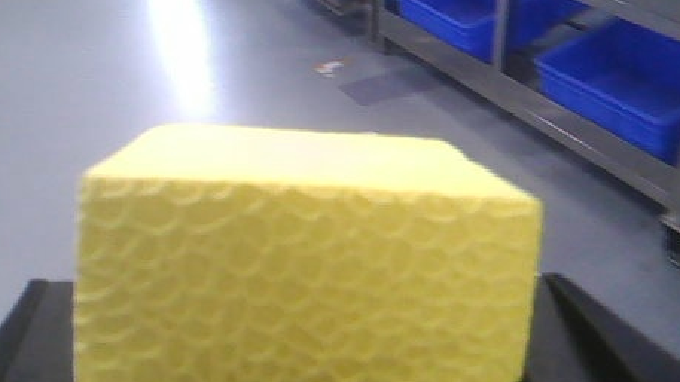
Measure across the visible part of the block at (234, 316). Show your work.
Physical span ≈ 5.3 cm
Opposite edges: (75, 316), (530, 316)
Apparent span = 530 - 75 = 455 px
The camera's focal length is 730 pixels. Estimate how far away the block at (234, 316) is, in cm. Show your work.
Distance from the camera = focal length * physical span / apparent span = 730 * 5.3 / 455 = 8.5 cm
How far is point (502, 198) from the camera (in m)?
0.085
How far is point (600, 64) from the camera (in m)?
2.060
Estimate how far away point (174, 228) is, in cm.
8.0
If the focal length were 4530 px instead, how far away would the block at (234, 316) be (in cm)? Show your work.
Distance from the camera = focal length * physical span / apparent span = 4530 * 5.3 / 455 = 52.8 cm
